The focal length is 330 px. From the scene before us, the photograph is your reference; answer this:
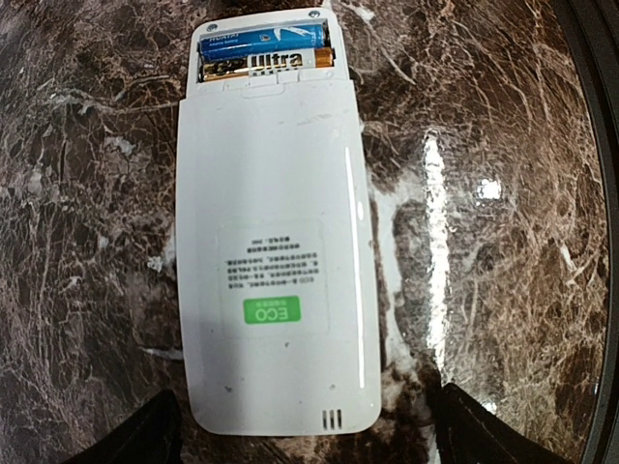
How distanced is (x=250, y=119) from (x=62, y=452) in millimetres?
163

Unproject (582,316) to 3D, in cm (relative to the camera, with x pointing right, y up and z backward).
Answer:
(10.9, -3.2, -9.3)

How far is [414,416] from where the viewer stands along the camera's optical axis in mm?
95

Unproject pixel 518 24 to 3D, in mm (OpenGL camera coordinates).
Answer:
(98, 94, -107)

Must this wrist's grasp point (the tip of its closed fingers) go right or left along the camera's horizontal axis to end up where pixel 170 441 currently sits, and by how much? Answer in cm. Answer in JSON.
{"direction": "left", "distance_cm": 4.2}

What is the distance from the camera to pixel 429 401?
0.095 m

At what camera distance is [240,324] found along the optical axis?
0.276 ft

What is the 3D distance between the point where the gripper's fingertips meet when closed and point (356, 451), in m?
0.026

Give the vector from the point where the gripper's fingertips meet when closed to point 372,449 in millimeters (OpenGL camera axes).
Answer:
(22, -19, -2)

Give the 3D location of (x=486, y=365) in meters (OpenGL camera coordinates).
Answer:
(0.063, -0.045, -0.095)

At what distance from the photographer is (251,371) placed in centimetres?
8.2

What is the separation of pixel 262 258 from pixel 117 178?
6.9 centimetres

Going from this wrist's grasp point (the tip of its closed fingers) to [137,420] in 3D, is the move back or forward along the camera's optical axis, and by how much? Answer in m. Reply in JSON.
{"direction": "back", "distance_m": 0.022}

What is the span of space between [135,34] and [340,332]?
0.481 ft

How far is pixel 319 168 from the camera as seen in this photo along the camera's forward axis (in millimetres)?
87

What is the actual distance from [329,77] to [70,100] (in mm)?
117

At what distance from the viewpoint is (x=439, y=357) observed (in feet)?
0.317

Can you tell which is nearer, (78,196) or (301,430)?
(301,430)

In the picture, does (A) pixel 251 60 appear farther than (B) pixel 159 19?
No

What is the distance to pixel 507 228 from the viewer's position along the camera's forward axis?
9.9 centimetres

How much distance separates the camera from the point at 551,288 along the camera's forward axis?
9.6 cm

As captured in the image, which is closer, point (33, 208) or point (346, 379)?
point (346, 379)

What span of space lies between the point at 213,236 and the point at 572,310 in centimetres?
12.9

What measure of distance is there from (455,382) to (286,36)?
5.03 inches

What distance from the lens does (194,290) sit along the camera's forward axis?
0.086m
